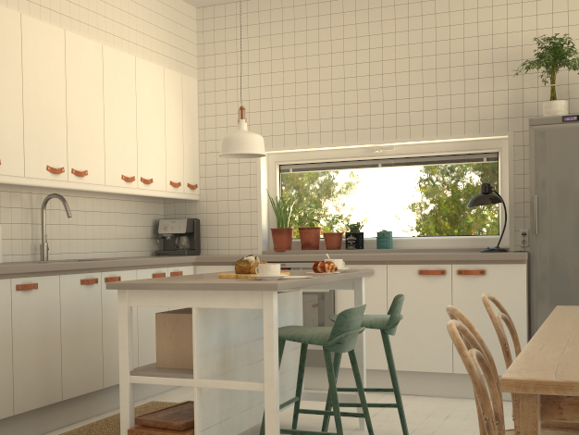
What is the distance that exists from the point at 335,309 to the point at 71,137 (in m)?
2.06

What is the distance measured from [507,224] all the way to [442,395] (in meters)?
1.33

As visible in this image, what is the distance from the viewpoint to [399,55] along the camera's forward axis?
6.00m

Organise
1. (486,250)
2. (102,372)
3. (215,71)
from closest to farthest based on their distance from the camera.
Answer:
(102,372) < (486,250) < (215,71)

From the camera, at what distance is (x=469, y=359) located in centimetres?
184

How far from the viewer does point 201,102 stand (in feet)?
21.5

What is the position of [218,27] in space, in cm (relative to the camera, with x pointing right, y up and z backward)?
(-56, 149, -651)

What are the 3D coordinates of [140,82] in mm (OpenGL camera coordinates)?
(-1045, 939, -5732)

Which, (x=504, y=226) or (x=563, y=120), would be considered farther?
(x=504, y=226)

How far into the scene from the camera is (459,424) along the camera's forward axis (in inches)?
179

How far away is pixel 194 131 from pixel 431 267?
7.42 ft

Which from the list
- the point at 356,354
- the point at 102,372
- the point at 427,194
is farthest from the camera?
the point at 427,194

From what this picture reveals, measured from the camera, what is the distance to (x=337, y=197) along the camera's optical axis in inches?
249

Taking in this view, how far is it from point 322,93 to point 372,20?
62 centimetres

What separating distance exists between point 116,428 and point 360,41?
3300mm

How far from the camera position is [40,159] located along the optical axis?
184 inches

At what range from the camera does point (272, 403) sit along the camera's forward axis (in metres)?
3.22

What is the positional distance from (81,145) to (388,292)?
2180 mm

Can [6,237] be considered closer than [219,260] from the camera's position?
Yes

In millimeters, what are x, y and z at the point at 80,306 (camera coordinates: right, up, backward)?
(-1194, -508, -4601)

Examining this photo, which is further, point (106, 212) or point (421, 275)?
point (106, 212)

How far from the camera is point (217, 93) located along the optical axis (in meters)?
6.51

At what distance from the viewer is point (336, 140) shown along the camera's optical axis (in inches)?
242
